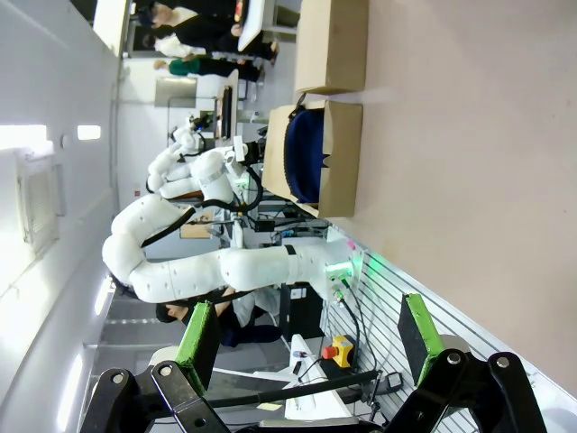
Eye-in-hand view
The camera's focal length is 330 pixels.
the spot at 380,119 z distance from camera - 587 millimetres
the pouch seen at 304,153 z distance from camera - 720 millimetres
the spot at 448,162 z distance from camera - 434 millimetres
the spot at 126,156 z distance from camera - 5048 millimetres
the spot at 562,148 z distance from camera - 256 millimetres
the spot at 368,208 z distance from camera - 650 millimetres
